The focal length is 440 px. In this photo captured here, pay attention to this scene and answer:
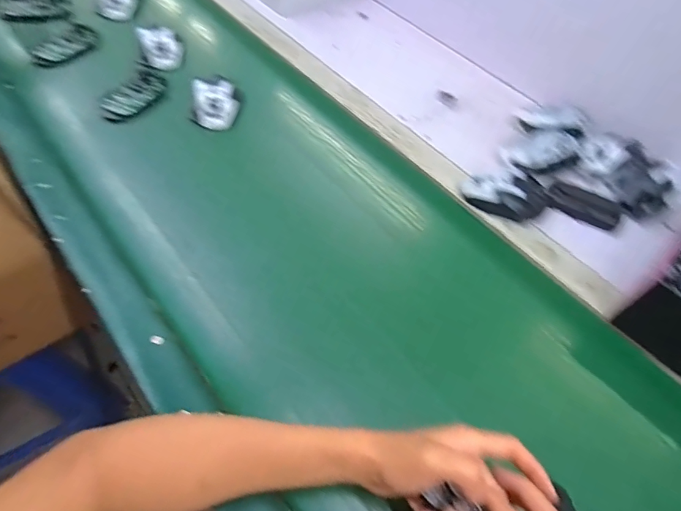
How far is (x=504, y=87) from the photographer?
74.9 centimetres

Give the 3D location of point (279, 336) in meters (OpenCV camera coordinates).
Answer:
(-0.086, 0.114, 0.622)

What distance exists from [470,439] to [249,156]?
1.555 ft

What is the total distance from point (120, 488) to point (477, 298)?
46.8 cm

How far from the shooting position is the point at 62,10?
0.812 meters

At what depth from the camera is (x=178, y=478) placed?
342mm

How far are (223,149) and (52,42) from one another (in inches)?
15.00

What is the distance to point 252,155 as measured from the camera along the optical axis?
643 millimetres

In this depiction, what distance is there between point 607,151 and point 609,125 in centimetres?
34.9

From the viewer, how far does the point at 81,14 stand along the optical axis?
0.816 meters

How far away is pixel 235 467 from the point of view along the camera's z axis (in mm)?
349

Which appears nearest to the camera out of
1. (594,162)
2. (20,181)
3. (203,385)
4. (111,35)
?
(203,385)

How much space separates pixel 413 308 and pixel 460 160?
22.4 centimetres

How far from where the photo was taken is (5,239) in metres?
0.535

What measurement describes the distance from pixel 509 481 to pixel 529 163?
45.1 centimetres

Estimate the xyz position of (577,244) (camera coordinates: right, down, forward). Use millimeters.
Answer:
(306, -15, 569)

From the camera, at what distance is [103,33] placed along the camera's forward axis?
2.566ft

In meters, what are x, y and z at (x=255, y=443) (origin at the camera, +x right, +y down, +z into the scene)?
(-0.069, 0.152, 0.356)

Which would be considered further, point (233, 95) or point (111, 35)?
point (111, 35)

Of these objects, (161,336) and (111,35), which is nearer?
(161,336)

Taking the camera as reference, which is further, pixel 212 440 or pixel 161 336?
pixel 161 336

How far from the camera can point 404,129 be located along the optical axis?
2.254 feet

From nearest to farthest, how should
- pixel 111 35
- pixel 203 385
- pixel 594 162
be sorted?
1. pixel 203 385
2. pixel 594 162
3. pixel 111 35
